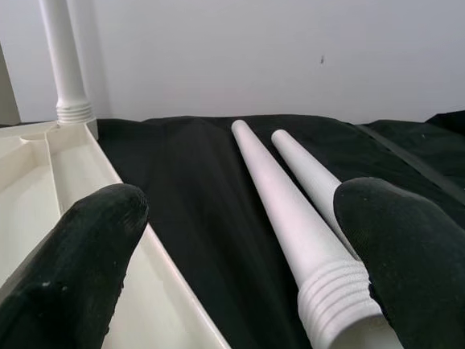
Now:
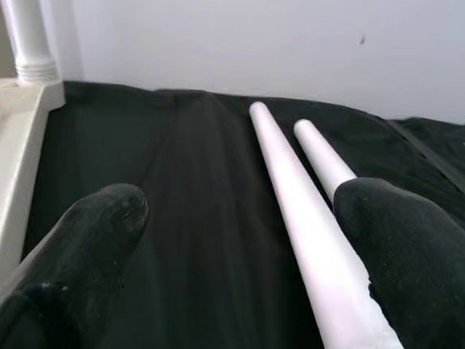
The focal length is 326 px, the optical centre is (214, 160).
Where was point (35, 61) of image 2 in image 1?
[75, 103]
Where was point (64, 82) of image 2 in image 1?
[97, 120]
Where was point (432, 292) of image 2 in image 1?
on the gripper
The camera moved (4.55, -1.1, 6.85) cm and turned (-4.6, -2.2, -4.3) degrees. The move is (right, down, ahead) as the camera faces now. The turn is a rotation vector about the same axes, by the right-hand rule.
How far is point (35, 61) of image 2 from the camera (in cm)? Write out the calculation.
In image 1: (75, 103)
Lens distortion: small
Without the rotation = (75, 103) rotated by (4.6, 2.2, 4.3) degrees = (93, 67)
Disparity in x = 93 - 35 = 58 px
Pixels from centre = 93 - 214 = -121 px
Depth = (focal length * move right - pixels from centre * move ahead) / disparity = (326 * 4.55 - (-121) * 6.85) / 58 = (1483.3 - (-828.85)) / 58 = 2312.15 / 58 = 39.9 cm
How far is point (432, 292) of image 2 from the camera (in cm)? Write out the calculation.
In image 1: it moves with the camera, so can't triangulate
Estimated depth ~ 6.1 cm
